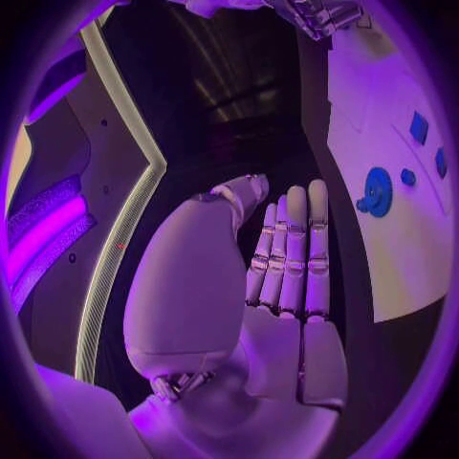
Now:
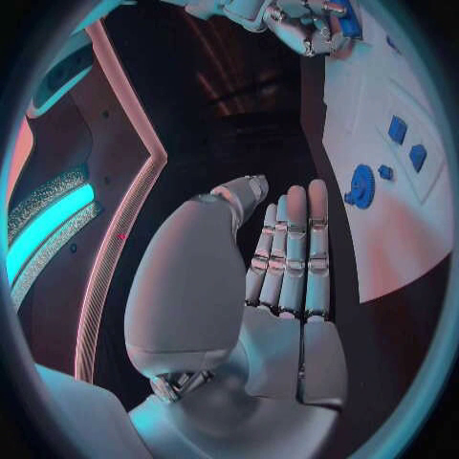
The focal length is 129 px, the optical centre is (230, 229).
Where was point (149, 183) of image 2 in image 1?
[149, 191]
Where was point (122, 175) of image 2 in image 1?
[122, 184]
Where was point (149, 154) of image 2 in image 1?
[148, 163]
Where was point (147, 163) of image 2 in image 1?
[146, 171]
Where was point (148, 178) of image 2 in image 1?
[148, 186]
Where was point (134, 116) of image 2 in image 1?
[133, 124]
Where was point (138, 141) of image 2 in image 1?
[137, 149]
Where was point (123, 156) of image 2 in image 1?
[123, 165]
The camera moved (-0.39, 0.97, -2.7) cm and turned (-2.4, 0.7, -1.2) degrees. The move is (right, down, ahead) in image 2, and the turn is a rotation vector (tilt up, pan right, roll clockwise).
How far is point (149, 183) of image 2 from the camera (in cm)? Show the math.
Same point in image 1: (149, 191)
Lens distortion: too large to triangulate
Depth by eye ≈ 136.0 cm
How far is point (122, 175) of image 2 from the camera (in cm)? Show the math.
Same point in image 1: (122, 184)
Lens distortion: too large to triangulate
Depth by eye ≈ 113.8 cm
